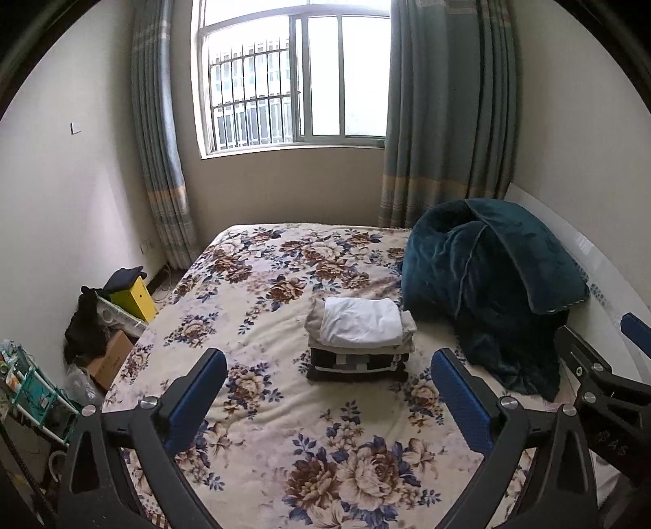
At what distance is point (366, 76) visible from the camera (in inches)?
54.13

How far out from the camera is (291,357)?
2.960 ft

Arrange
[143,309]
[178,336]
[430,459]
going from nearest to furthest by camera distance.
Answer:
[430,459], [178,336], [143,309]

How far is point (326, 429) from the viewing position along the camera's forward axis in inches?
26.78

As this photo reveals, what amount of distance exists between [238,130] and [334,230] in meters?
1.273

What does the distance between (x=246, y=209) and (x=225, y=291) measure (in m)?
1.000

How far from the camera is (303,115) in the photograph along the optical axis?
159.7 cm

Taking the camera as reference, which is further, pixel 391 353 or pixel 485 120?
pixel 485 120

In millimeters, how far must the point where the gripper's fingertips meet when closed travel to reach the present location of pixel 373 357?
690

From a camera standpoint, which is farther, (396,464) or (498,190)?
(498,190)

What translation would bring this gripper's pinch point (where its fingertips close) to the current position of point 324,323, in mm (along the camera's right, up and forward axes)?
(-23, -108, 628)

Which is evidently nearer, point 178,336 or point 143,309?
point 178,336

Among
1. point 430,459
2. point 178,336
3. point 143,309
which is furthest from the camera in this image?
point 143,309

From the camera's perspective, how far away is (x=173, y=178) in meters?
1.639

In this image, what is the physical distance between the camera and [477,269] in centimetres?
92.3

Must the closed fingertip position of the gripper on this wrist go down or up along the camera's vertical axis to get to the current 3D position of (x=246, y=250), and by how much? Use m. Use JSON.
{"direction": "up", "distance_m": 0.198}

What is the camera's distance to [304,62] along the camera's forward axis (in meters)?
1.326

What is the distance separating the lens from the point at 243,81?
4.956ft

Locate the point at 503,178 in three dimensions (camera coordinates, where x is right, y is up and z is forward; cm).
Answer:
(127.7, 72.8, 142.7)

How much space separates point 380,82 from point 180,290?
6.312 ft

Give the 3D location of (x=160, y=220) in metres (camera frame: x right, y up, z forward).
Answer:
(-1.577, 0.514, 1.870)

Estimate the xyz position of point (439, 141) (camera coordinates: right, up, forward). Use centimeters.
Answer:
(70.9, 89.2, 136.7)

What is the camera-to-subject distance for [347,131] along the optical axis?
5.462ft

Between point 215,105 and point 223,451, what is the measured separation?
7.841 feet

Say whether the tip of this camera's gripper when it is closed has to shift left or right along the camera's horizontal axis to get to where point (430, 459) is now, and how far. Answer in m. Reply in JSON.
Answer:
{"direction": "right", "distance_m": 0.305}

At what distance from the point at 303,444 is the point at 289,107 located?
84.24 inches

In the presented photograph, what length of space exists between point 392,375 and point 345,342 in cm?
26.3
